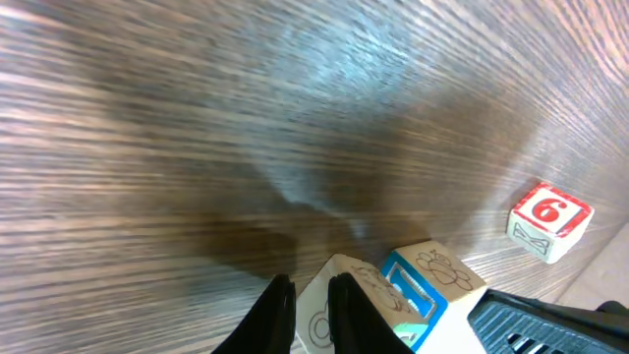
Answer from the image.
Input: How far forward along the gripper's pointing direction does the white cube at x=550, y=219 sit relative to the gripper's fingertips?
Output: Something like 78 mm.
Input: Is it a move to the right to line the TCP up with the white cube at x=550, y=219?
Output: Yes.
